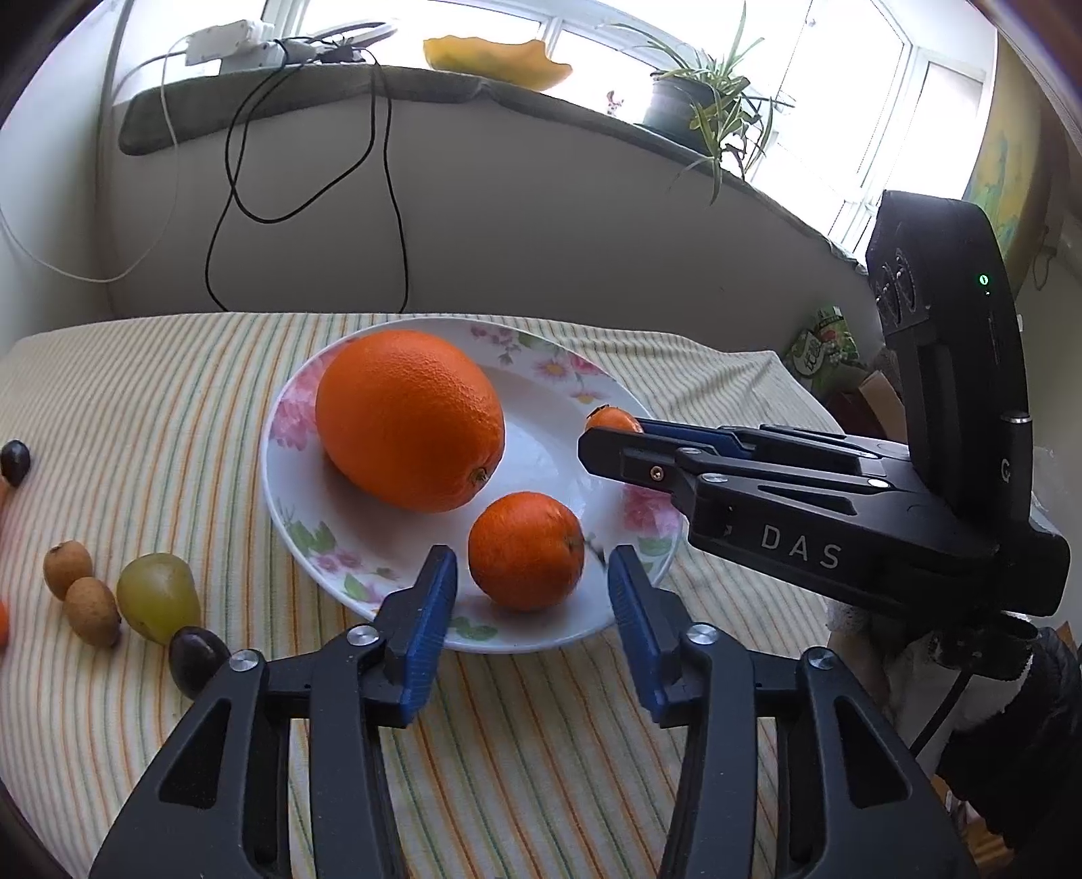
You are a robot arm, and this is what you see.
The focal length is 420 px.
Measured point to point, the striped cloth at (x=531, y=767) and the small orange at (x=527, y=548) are 8 cm apart.
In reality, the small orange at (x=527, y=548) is 3 cm wide.
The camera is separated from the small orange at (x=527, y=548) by 10 cm.
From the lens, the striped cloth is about 11 cm away.
